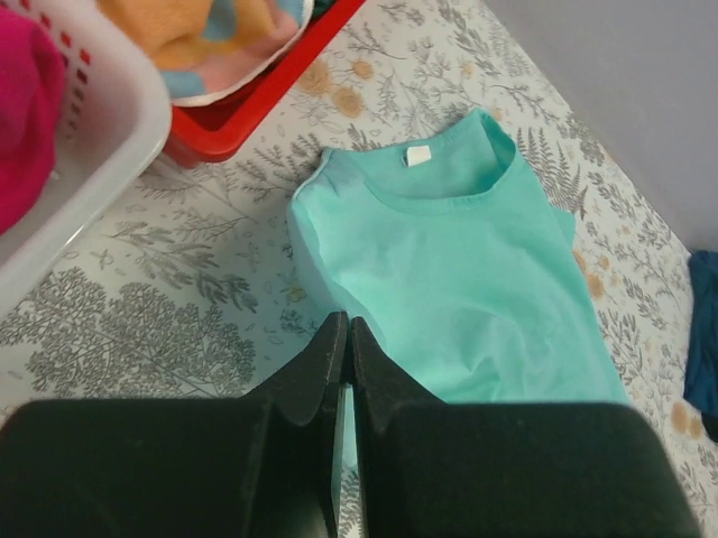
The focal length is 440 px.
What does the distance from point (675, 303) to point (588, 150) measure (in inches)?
9.80

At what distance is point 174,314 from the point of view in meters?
0.291

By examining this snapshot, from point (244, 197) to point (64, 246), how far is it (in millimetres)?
160

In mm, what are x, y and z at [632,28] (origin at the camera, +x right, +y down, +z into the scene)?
(304, -264, 469)

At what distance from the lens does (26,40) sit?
177mm

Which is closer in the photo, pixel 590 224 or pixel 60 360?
pixel 60 360

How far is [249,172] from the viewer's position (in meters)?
0.330

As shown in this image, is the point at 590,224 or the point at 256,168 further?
the point at 590,224

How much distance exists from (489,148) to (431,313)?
0.592ft

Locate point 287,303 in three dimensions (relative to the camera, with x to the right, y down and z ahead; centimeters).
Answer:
(-4.7, 2.3, 33.0)

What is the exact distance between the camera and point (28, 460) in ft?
0.099

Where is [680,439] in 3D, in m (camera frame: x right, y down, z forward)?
(0.420, 0.212, 0.553)

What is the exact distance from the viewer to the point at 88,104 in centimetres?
22.7

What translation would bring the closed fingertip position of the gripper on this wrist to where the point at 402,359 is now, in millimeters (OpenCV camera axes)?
(42, 49, 192)

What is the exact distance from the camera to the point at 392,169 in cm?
38.2

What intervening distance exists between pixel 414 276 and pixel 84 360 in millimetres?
242

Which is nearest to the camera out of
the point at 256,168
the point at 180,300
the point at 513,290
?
the point at 180,300

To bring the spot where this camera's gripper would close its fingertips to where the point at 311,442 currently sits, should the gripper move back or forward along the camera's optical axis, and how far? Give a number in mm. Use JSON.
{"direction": "back", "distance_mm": 107}

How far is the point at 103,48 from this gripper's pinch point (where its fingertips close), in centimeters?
17.2

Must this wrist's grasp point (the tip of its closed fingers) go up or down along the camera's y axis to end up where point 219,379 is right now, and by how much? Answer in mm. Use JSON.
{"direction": "down", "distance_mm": 55}

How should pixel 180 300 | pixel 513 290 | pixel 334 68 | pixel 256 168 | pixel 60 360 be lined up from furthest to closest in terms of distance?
pixel 513 290 → pixel 334 68 → pixel 256 168 → pixel 180 300 → pixel 60 360

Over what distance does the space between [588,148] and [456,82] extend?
0.215 m

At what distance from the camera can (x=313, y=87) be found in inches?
14.43

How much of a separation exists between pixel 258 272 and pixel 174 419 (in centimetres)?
29.6

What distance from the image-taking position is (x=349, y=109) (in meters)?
0.381

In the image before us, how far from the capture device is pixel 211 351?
11.78 inches

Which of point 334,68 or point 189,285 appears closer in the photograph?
point 189,285
